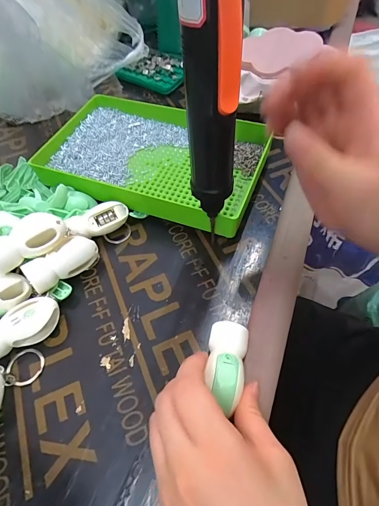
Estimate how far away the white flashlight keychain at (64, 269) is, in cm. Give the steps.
Endpoints: (28, 281), (96, 244)
Actual size: about 7.2 cm
Apparent size = sqrt((96 - 28)^2 + (281 - 244)^2) = 77 px
Focal length: about 310 px
Distance = focal length * actual size / apparent size = 310 * 7.2 / 77 = 29.0 cm
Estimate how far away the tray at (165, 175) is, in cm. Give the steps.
Endpoints: (53, 135), (253, 192)
Actual size: about 24.7 cm
Apparent size = sqrt((253 - 53)^2 + (192 - 135)^2) = 208 px
Distance = focal length * actual size / apparent size = 310 * 24.7 / 208 = 36.8 cm
